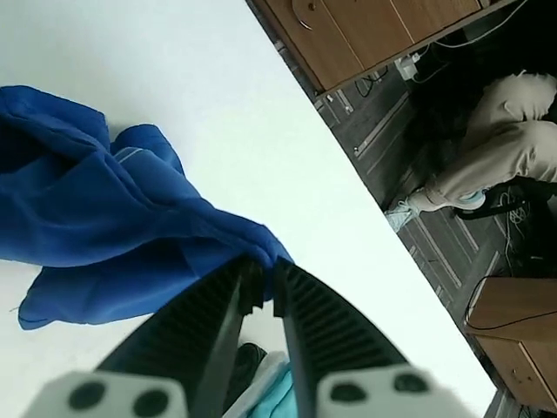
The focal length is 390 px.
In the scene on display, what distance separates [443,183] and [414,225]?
29.8 cm

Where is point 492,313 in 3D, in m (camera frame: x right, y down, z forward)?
(0.859, 0.439, 1.654)

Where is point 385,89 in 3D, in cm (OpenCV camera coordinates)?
(41.1, -50.1, 164.2)

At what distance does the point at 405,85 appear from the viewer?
1712mm

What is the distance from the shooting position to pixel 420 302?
0.492 m

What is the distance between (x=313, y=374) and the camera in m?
0.086

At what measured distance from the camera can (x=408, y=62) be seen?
5.386 ft

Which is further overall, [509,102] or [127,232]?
[509,102]

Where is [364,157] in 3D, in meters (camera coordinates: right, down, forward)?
(0.298, -0.203, 1.524)

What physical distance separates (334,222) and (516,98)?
3.506 feet

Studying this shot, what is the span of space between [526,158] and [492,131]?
0.164 meters

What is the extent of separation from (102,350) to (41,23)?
24.8cm

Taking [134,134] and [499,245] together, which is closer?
[134,134]

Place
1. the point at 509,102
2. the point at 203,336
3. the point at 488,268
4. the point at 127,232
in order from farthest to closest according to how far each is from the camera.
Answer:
the point at 488,268, the point at 509,102, the point at 127,232, the point at 203,336

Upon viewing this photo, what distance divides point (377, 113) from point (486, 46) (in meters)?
0.477

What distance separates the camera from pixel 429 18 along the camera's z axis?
100.6 centimetres

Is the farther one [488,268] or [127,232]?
[488,268]

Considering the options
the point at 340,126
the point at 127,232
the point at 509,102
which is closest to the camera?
the point at 127,232

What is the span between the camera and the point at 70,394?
7.4 centimetres

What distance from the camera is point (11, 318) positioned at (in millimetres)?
262

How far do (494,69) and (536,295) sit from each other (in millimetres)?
922

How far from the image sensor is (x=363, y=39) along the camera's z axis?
1.168 meters

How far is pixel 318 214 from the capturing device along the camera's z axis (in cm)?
41.9
